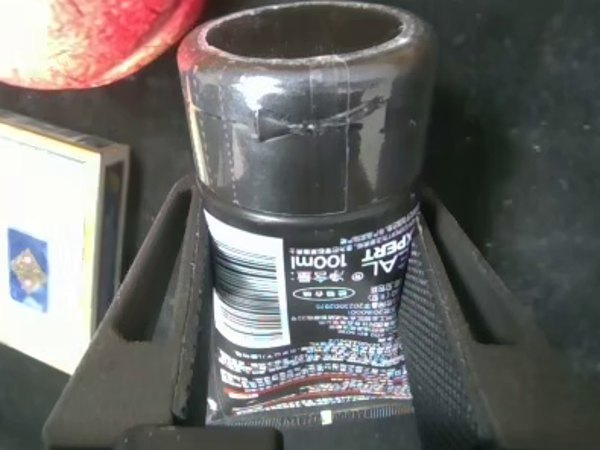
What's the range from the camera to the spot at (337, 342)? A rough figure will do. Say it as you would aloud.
One hundred twenty-seven millimetres.

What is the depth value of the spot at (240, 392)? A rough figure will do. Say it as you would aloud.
One hundred thirty-five millimetres.

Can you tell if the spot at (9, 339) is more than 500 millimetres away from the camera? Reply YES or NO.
NO.

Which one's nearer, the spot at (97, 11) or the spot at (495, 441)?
The spot at (495, 441).

